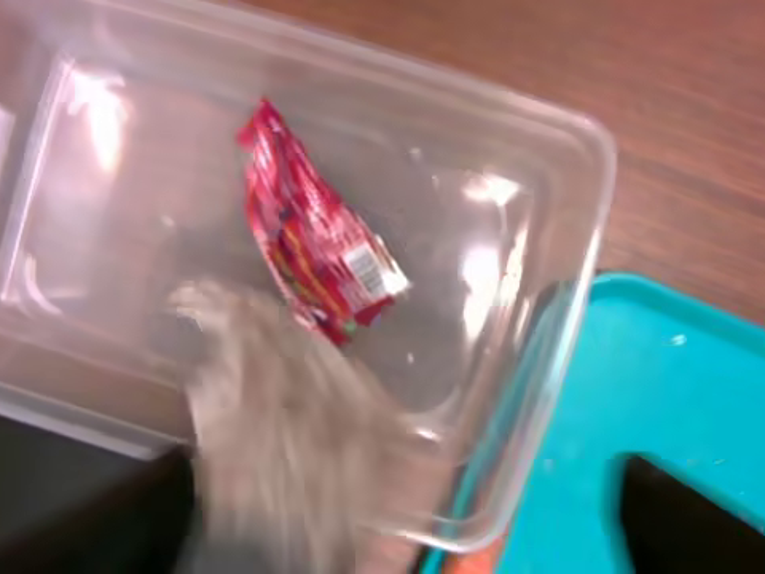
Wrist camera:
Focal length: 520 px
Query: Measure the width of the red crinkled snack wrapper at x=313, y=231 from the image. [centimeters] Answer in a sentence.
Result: Width-wise, the red crinkled snack wrapper at x=313, y=231 comes in at 5.0 cm.
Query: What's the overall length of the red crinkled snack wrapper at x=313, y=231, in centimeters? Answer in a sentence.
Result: The overall length of the red crinkled snack wrapper at x=313, y=231 works out to 10.5 cm.
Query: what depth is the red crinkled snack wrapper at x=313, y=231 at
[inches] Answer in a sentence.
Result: The distance between the lens and the red crinkled snack wrapper at x=313, y=231 is 10.8 in.
